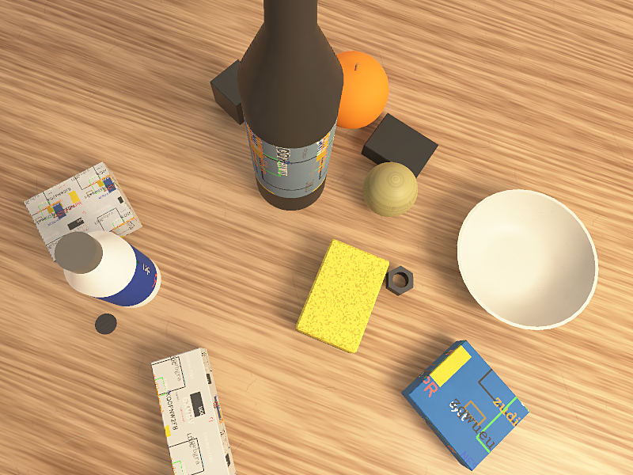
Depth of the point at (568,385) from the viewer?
0.466 meters.
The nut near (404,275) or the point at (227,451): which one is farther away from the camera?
The nut near (404,275).
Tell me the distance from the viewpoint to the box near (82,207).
0.459 meters.
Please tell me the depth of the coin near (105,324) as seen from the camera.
0.456 meters.
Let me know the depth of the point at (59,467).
0.423 meters.
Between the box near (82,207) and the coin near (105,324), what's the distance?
0.117 meters.
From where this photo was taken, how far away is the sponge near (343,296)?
0.443 meters.
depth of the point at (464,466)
0.430 meters.
